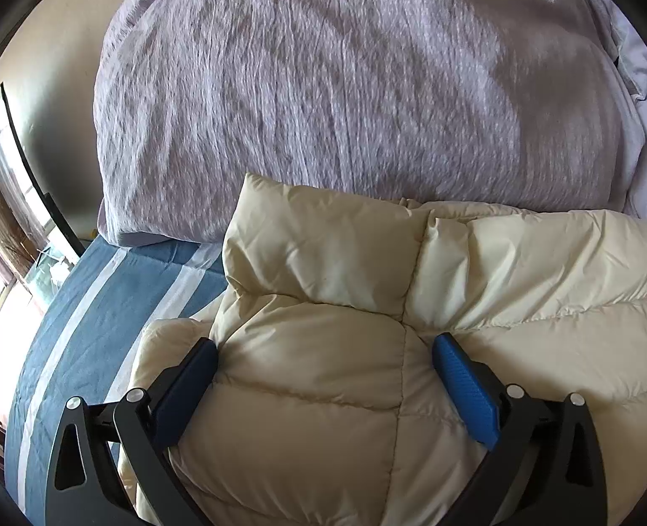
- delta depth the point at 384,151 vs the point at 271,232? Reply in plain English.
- The point at 384,151 is more remote from the camera than the point at 271,232 by 2.6 cm.
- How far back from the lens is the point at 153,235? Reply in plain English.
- Measured from the camera, the point at 153,235 is 18.4 cm away.
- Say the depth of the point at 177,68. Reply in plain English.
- The camera sees the point at 177,68 at a depth of 13.4 cm.
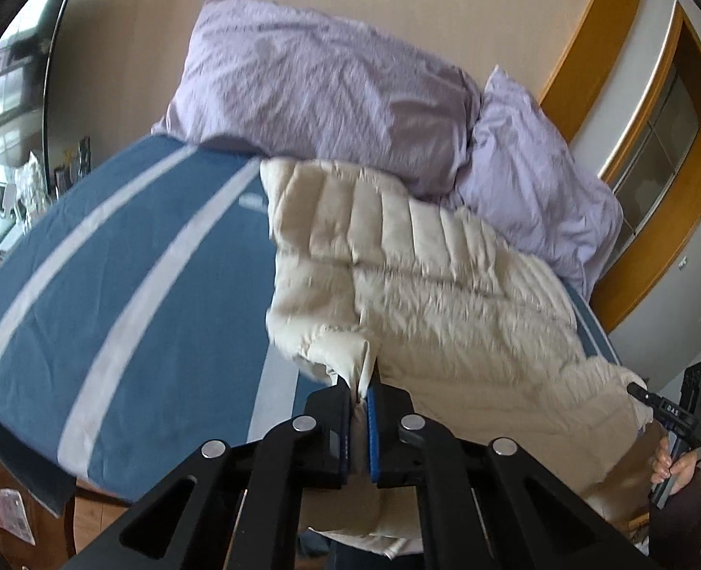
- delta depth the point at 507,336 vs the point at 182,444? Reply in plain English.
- The point at 507,336 is more remote from the camera than the point at 182,444 by 16.9 cm.
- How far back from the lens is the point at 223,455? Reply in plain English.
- Measured from the camera, the point at 223,455 is 6.1 cm away.
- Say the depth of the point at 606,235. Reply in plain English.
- The camera sees the point at 606,235 at a depth of 63.6 cm.
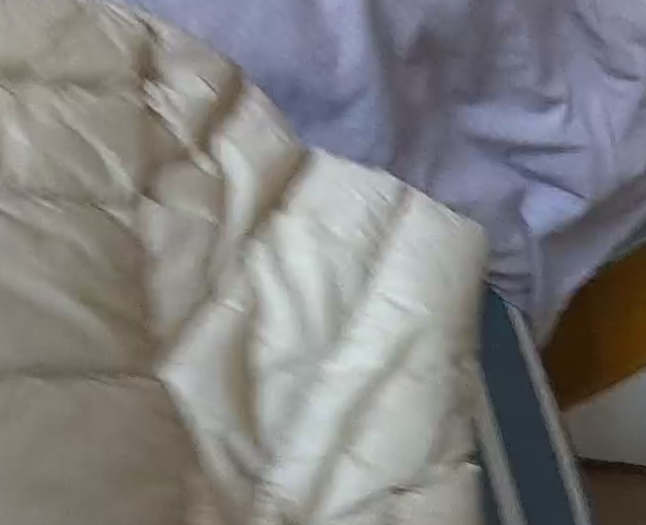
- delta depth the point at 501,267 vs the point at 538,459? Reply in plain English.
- The point at 501,267 is more remote from the camera than the point at 538,459 by 9.6 cm.
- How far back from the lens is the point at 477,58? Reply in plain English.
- Measured from the camera, the point at 477,58 is 42.4 cm away.
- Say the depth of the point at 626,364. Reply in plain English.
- The camera sees the point at 626,364 at a depth of 143.5 cm.
